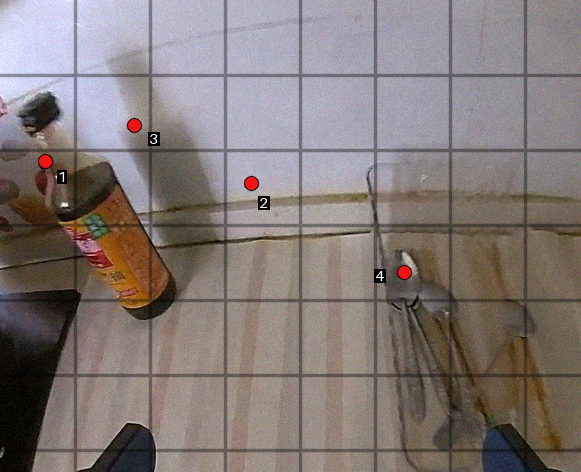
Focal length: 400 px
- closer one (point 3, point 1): point 1
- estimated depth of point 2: 16.3 inches
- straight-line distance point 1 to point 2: 8.3 inches
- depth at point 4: 15.3 inches
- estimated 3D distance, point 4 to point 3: 12.1 inches
